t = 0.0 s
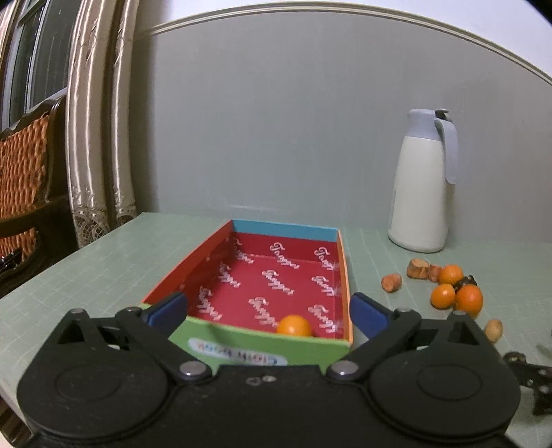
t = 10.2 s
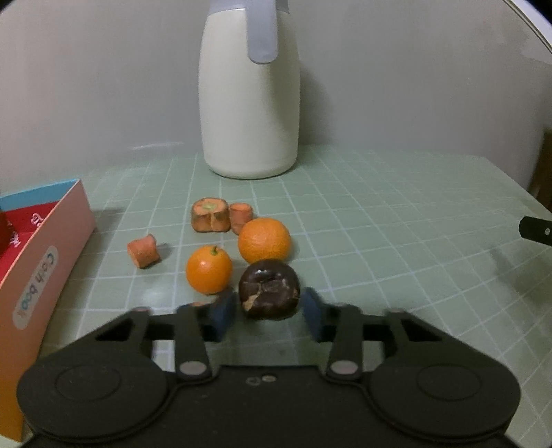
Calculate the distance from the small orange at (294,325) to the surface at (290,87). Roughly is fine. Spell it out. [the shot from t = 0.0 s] Fifty-two centimetres.
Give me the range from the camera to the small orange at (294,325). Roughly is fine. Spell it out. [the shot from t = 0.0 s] Twenty-one centimetres.
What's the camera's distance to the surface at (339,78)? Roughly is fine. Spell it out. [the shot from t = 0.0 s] Forty-nine centimetres.
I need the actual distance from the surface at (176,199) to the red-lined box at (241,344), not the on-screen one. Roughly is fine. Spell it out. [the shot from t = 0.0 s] Fifty-seven centimetres.
